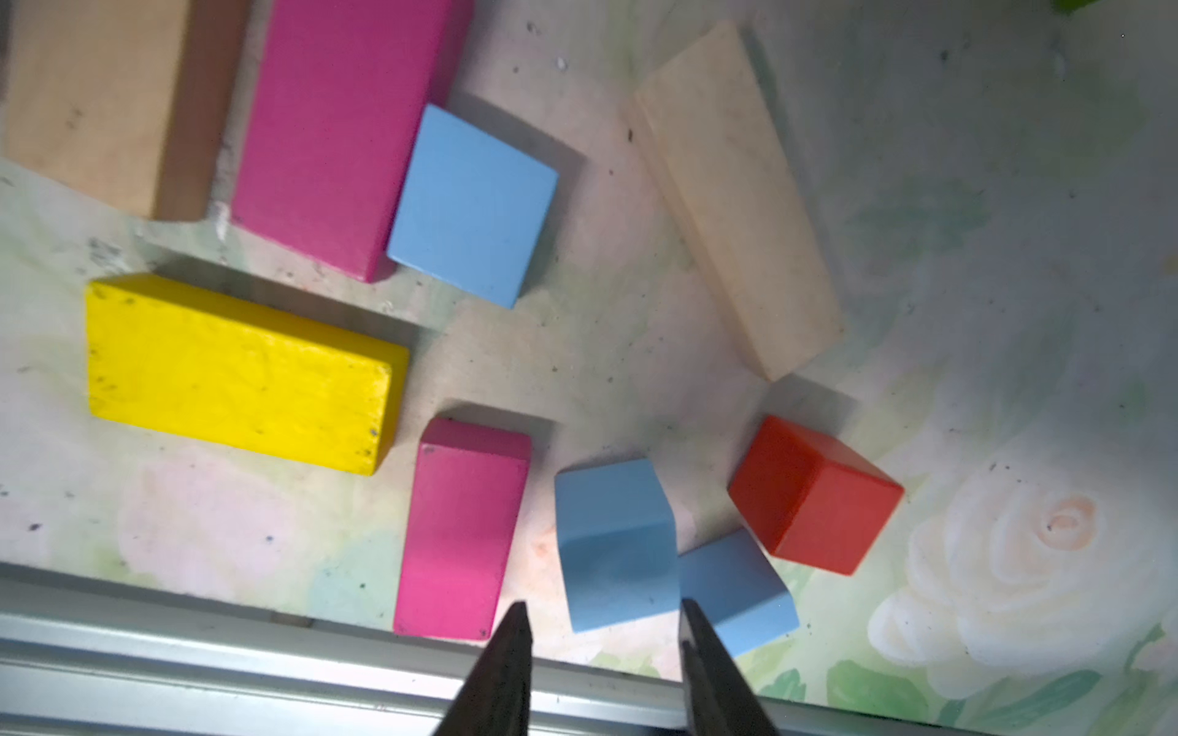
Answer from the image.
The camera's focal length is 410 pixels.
Q1. For my lab report, what is the width of the blue block seen at (476, 195) in cm? Return JSON.
A1. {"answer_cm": 2.9}

Q2. how far away is the blue block seen at (476, 195) from the camera in this shot
Answer in cm. Return JSON.
A2. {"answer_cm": 8.7}

